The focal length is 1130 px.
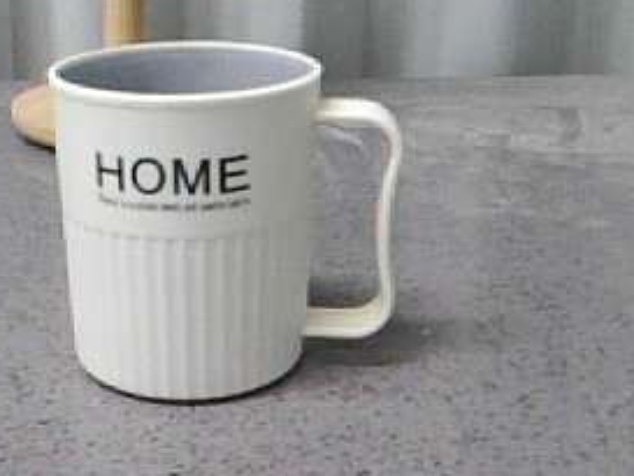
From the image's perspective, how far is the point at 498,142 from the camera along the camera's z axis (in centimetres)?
62.1

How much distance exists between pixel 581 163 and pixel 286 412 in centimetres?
30.4

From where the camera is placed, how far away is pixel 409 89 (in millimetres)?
752

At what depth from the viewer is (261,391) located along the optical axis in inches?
13.47

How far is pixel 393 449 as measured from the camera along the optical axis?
1.029 feet

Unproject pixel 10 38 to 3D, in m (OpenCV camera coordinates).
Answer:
(-0.208, -0.136, 0.762)

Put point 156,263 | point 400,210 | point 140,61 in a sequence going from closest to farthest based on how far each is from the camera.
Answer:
point 156,263, point 140,61, point 400,210

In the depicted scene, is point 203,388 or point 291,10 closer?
point 203,388

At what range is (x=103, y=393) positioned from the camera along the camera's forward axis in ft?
1.107

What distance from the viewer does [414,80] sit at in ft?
2.528

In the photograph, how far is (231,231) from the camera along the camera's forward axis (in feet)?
1.021

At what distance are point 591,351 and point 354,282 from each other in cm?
9.0

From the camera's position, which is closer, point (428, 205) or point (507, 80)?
point (428, 205)

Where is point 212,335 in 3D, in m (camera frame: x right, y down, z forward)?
(-0.030, 0.028, 0.325)

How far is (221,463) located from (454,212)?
0.231m

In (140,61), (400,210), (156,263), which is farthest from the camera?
(400,210)

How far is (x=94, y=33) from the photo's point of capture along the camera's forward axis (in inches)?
29.52

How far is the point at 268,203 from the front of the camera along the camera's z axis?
315mm

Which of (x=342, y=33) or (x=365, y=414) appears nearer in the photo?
(x=365, y=414)

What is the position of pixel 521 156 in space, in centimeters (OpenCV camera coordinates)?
(10.3, -4.1, 59.4)

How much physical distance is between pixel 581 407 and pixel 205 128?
0.456 ft

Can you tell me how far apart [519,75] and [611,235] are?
1.053ft

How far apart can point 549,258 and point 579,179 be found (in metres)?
0.115
